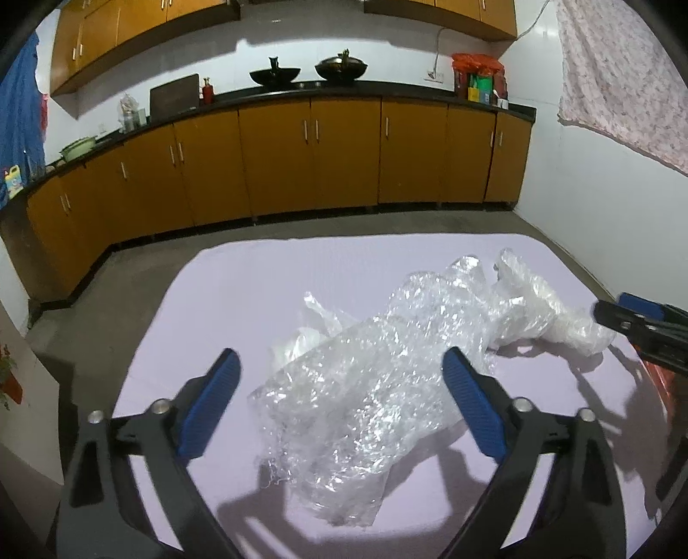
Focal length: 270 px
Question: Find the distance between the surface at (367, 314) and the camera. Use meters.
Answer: 0.235 m

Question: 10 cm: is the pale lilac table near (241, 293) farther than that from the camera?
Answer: Yes

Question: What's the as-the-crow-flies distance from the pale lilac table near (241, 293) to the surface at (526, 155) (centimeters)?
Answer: 205.0 cm

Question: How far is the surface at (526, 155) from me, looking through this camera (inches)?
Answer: 55.2 in

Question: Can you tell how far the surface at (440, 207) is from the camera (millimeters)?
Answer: 1650 mm

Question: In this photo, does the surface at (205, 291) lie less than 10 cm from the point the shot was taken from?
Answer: No

